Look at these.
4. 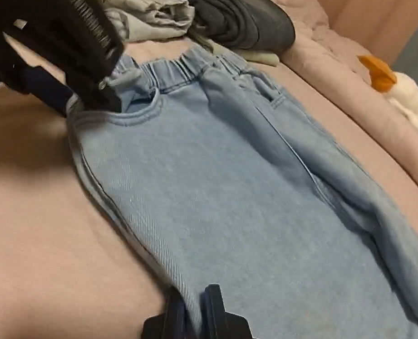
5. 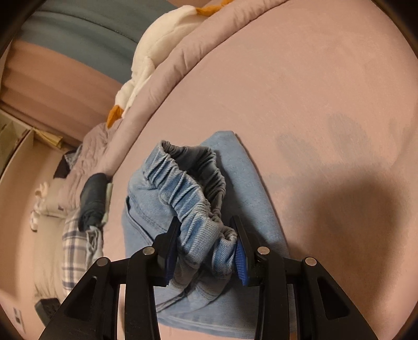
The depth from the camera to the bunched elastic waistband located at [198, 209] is 9.4 centimeters.
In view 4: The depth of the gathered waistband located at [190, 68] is 20.5 centimeters.
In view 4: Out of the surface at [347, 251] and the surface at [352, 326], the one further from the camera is the surface at [347, 251].
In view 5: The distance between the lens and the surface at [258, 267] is 6.8 centimeters.
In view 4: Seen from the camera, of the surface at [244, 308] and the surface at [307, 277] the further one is the surface at [307, 277].
